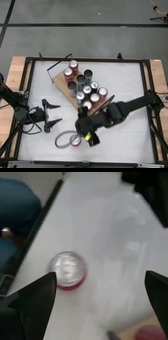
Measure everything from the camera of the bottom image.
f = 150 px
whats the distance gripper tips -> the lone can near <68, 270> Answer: 134 millimetres
